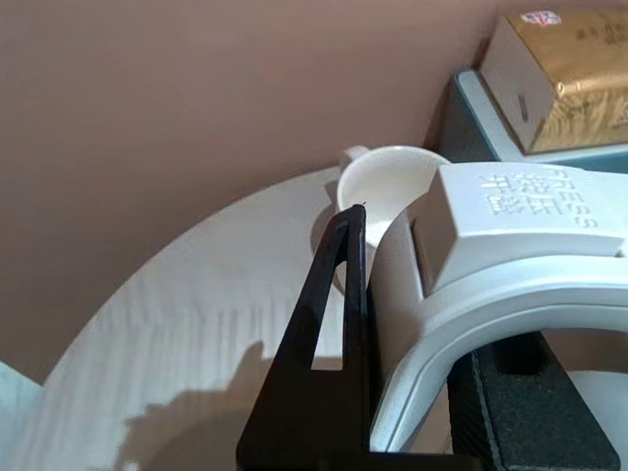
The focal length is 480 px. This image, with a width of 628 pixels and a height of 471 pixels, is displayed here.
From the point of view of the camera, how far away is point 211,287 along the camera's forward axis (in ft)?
1.34

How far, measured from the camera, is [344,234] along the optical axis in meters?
0.13

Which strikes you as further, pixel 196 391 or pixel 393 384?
pixel 196 391

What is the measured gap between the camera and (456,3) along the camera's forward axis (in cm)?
36.2

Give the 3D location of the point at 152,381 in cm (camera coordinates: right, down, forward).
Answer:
(-11.6, 10.6, 36.2)

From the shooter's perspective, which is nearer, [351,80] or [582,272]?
[582,272]

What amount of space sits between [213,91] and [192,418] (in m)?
0.24

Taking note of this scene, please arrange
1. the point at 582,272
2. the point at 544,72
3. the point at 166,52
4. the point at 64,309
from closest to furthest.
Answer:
the point at 582,272, the point at 544,72, the point at 166,52, the point at 64,309

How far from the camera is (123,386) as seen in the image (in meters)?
0.36

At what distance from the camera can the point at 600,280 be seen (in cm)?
8.1

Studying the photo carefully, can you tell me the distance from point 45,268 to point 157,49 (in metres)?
0.29

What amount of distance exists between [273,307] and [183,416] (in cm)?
10.3

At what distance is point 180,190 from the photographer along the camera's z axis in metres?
0.48

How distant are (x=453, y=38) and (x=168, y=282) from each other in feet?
1.00

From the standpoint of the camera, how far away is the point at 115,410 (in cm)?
35.0

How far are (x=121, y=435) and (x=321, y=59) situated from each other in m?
0.31

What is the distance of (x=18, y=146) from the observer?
40.7 centimetres

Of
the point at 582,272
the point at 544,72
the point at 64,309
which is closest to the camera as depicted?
the point at 582,272

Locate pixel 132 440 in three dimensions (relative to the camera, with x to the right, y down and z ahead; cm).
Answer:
(-12.2, 13.9, 33.7)

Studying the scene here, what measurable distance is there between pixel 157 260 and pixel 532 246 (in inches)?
15.20

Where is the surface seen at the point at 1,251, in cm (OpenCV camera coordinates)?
(-30.1, 1.6, 50.3)

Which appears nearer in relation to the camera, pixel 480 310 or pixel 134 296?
pixel 480 310

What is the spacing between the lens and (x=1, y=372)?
1.15 m
